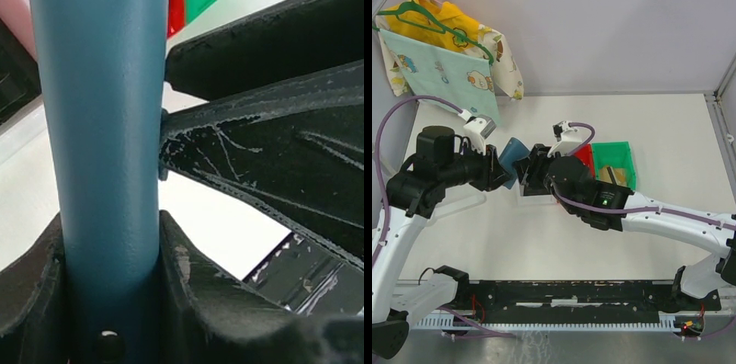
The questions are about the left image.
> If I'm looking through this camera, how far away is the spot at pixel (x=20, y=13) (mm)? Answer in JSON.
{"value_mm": 354}
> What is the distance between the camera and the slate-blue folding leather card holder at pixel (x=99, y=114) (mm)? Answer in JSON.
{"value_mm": 90}
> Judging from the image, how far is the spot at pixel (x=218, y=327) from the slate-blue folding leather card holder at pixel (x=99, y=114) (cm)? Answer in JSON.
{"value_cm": 4.6}
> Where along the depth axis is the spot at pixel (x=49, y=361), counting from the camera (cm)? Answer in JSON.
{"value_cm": 8.1}
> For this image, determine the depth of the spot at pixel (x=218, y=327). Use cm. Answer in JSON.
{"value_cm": 6.3}
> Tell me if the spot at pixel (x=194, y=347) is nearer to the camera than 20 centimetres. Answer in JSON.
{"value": true}
